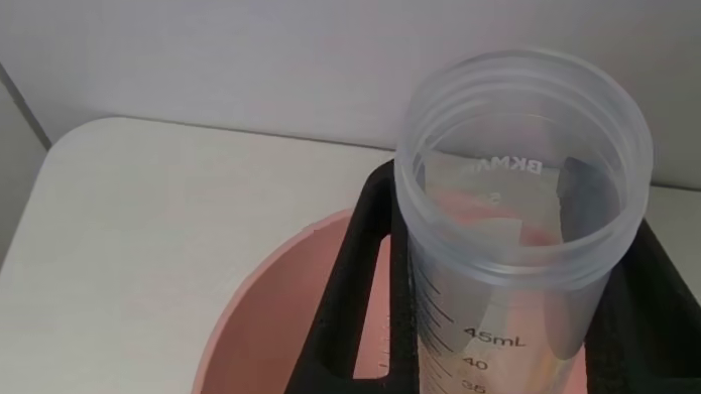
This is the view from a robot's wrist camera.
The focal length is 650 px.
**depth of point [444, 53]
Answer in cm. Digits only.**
25.7

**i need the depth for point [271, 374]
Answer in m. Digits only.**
0.238

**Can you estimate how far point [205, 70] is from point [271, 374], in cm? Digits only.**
13.0

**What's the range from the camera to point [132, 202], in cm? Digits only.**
30.6

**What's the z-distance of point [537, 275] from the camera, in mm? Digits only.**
85

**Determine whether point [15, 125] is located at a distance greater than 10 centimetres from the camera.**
yes

